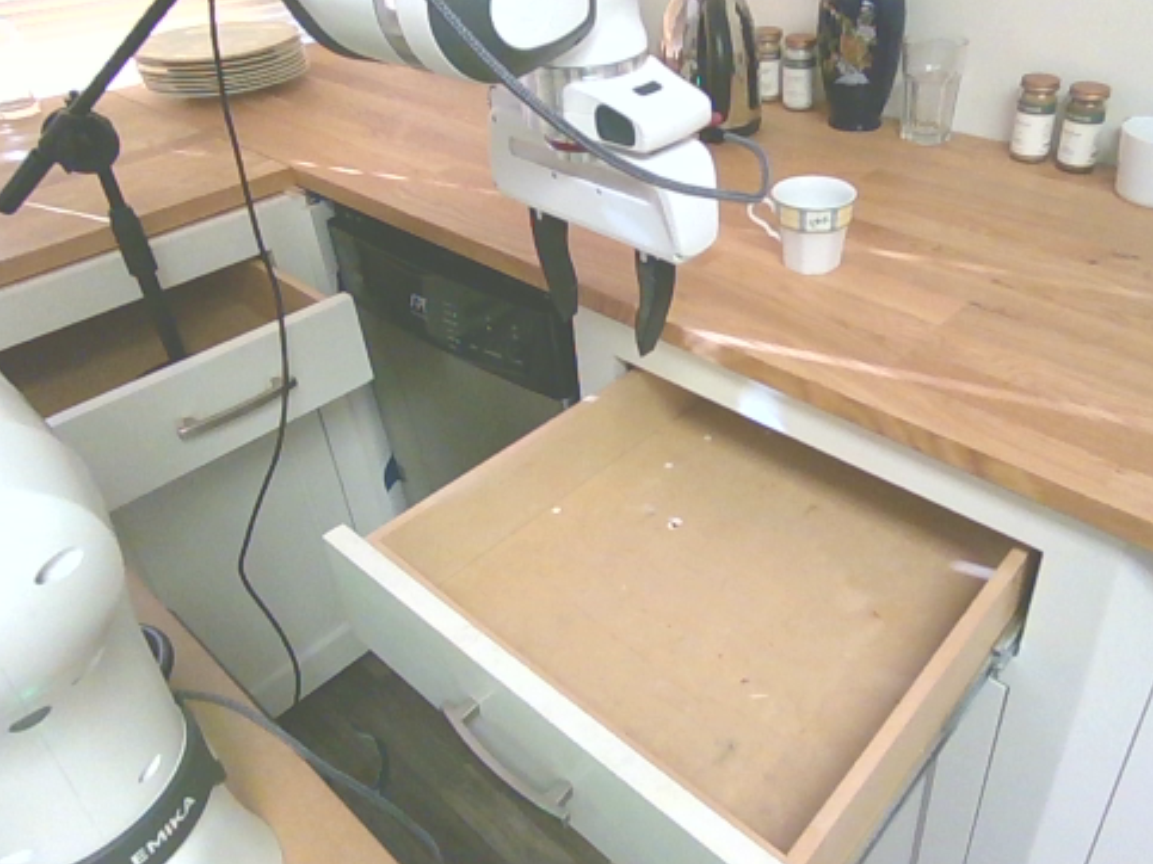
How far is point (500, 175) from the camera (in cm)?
70.9
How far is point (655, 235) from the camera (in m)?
0.624
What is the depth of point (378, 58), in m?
0.551
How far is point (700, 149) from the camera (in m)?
0.604
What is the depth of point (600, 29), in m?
0.570
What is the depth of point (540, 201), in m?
0.690
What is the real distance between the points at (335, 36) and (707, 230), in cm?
25.4
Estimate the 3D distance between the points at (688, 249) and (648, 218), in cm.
3.6
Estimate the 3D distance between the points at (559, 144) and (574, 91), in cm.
5.1
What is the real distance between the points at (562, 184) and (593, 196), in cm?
3.1
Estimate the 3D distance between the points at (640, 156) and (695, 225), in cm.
5.8
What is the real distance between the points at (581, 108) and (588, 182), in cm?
6.9
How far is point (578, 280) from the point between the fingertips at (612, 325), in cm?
4.8
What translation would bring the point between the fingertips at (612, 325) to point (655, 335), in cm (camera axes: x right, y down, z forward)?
3.5, 0.8, -3.5
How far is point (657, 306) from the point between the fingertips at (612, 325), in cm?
6.6
